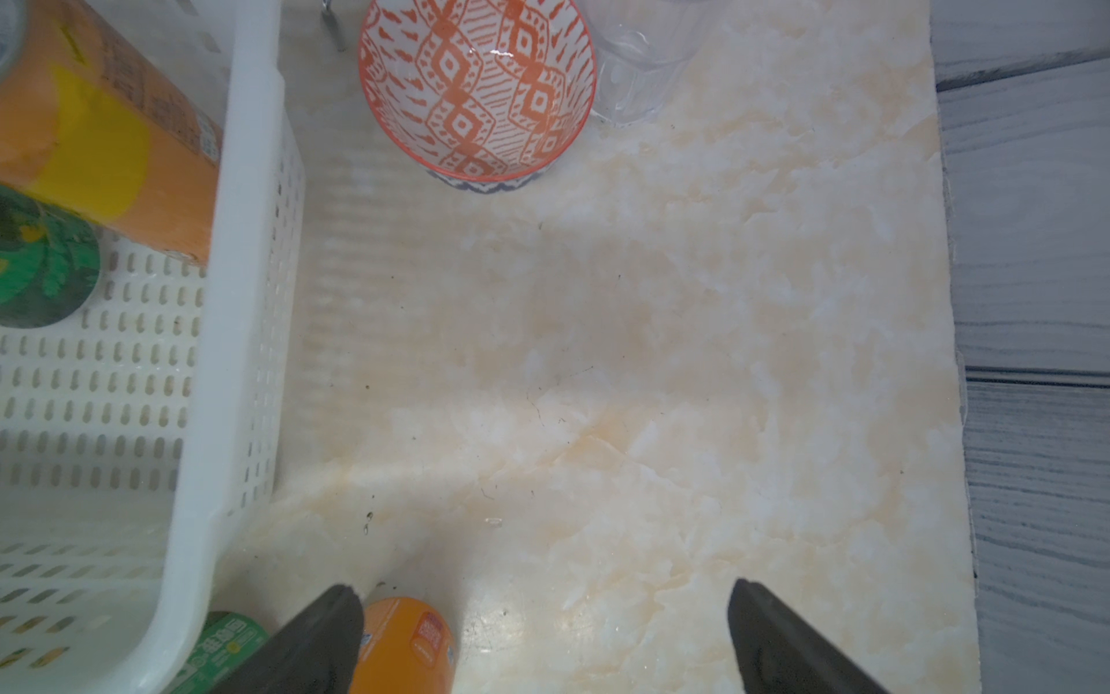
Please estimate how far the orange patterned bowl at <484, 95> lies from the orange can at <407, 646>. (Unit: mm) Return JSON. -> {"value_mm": 280}
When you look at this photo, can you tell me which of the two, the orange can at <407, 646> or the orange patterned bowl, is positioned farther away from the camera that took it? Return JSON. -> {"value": "orange patterned bowl"}
